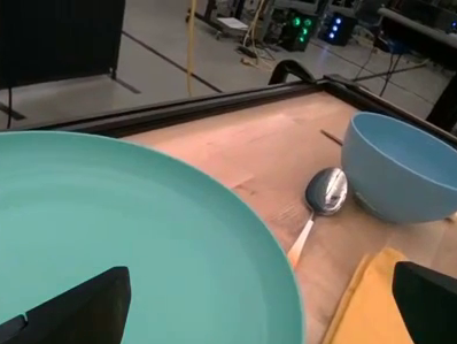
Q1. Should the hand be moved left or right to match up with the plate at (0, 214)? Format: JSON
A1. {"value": "left"}

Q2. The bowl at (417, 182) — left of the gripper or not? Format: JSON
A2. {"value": false}

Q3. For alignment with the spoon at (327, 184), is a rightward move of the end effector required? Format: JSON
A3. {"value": true}

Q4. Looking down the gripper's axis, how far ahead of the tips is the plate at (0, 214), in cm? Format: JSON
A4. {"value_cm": 13.2}

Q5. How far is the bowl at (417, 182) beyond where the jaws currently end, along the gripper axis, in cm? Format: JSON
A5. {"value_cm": 22.7}

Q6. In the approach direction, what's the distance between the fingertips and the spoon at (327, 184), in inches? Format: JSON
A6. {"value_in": 10.6}

